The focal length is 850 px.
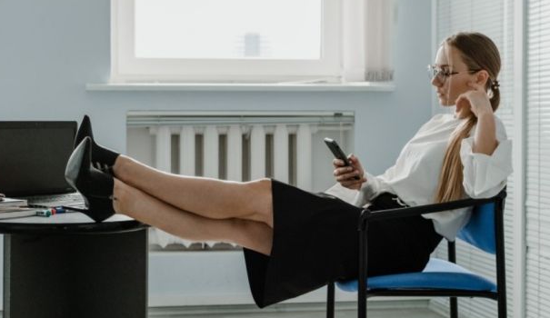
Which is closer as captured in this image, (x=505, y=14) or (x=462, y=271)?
(x=462, y=271)

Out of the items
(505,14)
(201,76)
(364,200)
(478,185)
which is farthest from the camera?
(201,76)

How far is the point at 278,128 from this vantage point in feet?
12.2

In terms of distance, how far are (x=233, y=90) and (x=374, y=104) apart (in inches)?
25.2

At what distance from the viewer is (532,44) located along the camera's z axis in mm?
3043

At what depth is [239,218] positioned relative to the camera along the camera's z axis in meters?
2.24

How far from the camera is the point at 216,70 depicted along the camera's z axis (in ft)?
12.6

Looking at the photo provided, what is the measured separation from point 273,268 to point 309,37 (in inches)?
77.3

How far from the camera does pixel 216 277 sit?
371 centimetres

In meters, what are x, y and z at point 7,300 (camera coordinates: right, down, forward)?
(-0.68, 0.36, 2.14)

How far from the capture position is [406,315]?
3.76m

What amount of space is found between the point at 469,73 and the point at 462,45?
0.26 feet

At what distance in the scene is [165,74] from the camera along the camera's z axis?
12.5 ft

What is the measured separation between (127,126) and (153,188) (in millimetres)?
1606

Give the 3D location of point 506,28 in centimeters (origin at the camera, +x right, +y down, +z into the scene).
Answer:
(87, -49, 323)

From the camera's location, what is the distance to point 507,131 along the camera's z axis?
3208mm

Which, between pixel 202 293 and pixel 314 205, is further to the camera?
pixel 202 293

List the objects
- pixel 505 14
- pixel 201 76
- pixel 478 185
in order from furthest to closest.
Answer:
pixel 201 76
pixel 505 14
pixel 478 185

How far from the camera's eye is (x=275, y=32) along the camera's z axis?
3.92m

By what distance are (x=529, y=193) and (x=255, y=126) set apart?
1.22 metres

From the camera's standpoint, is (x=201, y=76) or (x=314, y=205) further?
(x=201, y=76)

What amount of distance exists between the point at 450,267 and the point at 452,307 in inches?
8.2

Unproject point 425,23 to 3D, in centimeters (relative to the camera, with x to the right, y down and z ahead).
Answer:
(67, -61, 387)
